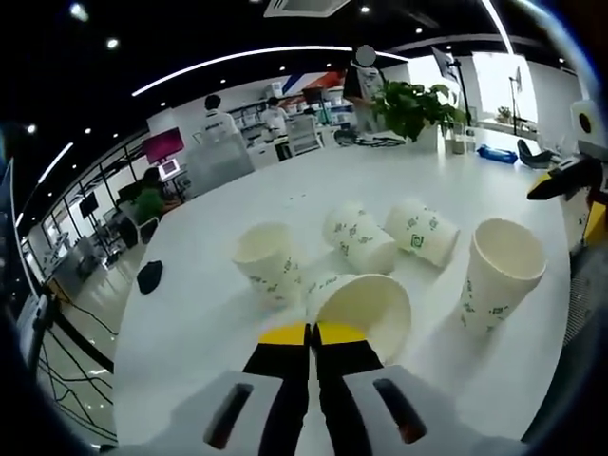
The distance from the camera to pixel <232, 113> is 14 feet.
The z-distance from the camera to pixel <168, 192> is 10 feet.
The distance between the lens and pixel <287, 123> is 9 feet.
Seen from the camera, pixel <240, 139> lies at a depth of 5 feet.
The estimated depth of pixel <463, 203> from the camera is 1 foot.
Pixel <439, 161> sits 2 feet from the camera.
